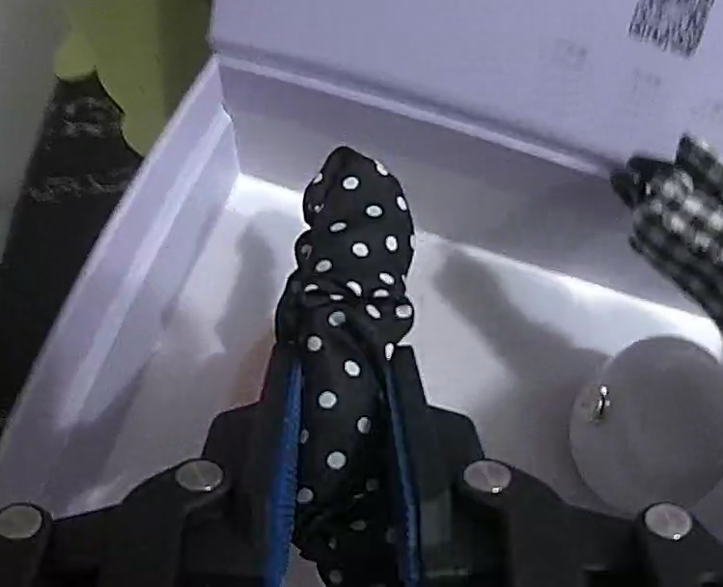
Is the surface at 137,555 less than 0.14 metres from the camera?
Yes

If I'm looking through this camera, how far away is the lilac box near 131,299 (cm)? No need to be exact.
14 centimetres or so.

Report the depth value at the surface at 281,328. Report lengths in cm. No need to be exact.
Looks like 12 centimetres.

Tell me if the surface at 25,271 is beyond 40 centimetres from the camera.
No

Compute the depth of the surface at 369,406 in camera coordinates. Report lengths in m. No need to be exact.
About 0.11 metres from the camera.

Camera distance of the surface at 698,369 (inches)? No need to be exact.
About 6 inches.

